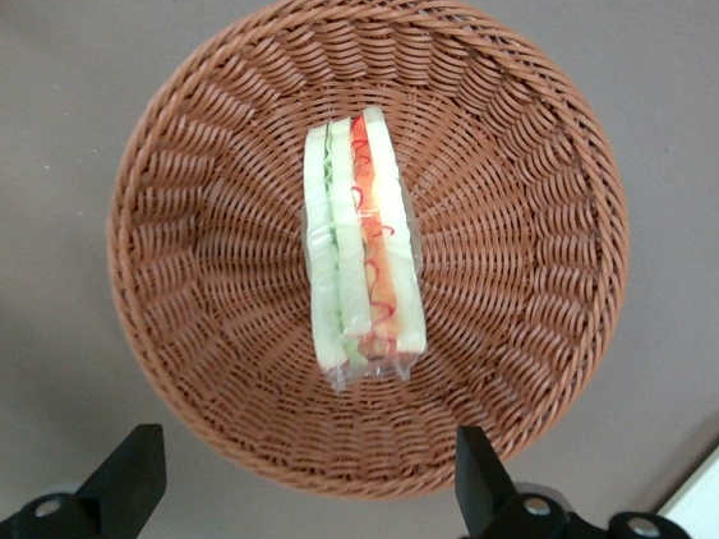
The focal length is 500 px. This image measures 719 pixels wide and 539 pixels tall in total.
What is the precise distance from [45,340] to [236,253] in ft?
0.539

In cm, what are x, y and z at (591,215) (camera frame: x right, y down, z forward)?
(12.5, -2.9, 26.7)

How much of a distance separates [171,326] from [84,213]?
0.104m

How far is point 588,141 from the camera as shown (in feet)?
0.843

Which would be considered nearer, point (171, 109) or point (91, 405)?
point (171, 109)

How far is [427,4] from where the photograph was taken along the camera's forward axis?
0.249 m

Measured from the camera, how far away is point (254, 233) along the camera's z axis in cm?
31.3

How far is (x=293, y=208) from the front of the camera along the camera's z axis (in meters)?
0.303

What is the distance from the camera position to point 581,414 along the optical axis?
34.6 centimetres

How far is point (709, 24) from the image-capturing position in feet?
0.967

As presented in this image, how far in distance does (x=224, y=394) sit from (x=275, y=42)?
0.214 metres

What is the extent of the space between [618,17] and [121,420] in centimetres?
42.7

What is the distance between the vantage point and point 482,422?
0.308 meters

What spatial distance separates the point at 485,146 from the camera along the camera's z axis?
30.0cm

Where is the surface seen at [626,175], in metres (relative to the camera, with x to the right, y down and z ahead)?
(0.168, -0.059, 0.314)

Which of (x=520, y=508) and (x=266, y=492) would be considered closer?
(x=520, y=508)

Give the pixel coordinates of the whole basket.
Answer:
(207, 383)

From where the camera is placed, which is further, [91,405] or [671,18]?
[91,405]
